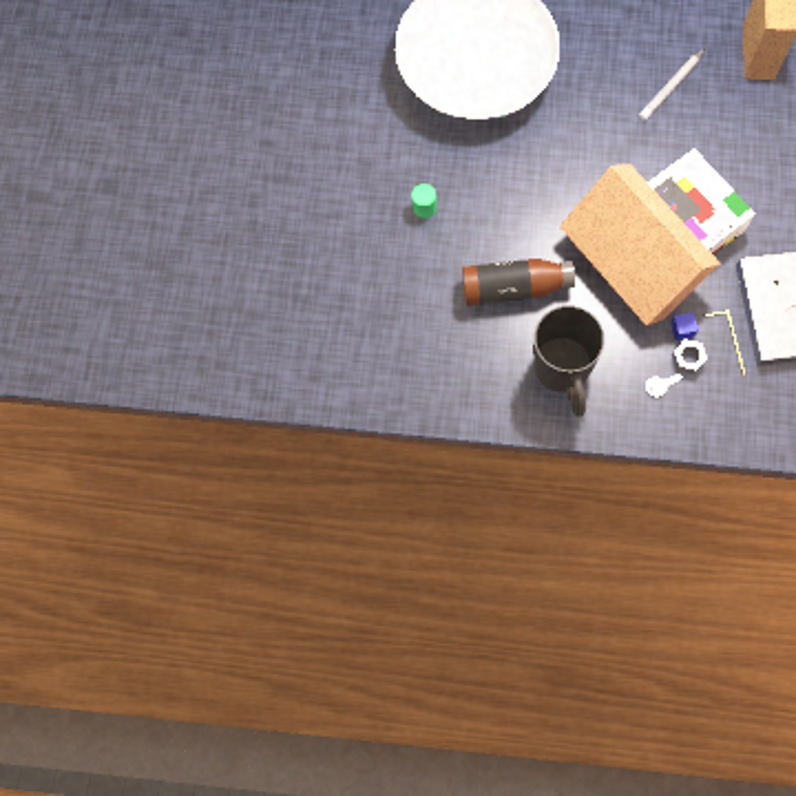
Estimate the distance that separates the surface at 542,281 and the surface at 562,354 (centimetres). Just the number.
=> 8.4
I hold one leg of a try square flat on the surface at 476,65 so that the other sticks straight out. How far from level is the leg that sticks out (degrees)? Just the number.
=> 90
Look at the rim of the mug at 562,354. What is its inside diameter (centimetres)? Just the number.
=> 6.8
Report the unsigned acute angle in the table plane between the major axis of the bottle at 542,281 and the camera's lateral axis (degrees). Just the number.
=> 6
